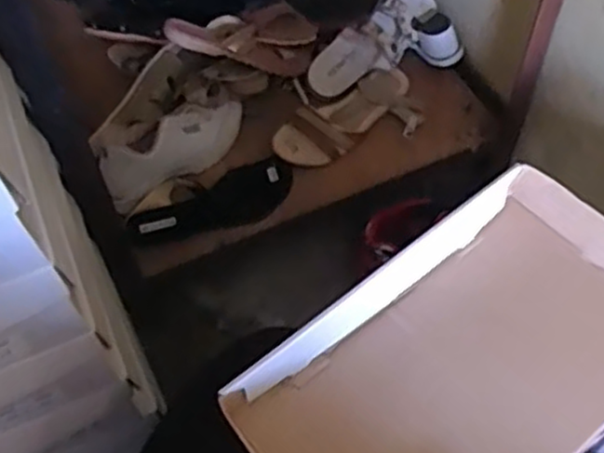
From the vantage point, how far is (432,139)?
108.4cm

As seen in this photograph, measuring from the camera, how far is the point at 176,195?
3.341 feet

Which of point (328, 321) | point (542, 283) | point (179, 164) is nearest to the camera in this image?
point (328, 321)

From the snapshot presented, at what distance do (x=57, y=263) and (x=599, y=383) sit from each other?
366 millimetres

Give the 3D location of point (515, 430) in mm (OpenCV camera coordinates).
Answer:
(139, 133, 494)

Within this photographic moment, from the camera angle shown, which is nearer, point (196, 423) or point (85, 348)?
point (85, 348)

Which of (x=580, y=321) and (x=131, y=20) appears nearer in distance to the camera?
(x=580, y=321)

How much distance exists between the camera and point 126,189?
96.5 centimetres

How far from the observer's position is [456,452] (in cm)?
48.8

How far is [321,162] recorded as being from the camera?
105.4 centimetres

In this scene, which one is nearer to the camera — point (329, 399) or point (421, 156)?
point (329, 399)

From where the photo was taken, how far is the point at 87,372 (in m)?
0.572

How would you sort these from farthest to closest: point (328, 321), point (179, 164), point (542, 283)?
point (179, 164) > point (542, 283) > point (328, 321)

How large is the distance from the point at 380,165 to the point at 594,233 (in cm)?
53.3

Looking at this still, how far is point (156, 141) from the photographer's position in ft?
3.196

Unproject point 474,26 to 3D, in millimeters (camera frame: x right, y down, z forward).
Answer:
(255, -298, 1094)

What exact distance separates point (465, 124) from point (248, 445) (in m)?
0.751

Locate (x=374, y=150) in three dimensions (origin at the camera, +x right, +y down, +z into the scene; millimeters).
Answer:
(106, -112, 1079)

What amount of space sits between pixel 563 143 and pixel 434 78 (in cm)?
24.1

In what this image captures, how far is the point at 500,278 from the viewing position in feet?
1.821

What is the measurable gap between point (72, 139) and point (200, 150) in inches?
13.81

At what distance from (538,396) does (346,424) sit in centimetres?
13.2

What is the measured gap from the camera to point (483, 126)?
1106 mm
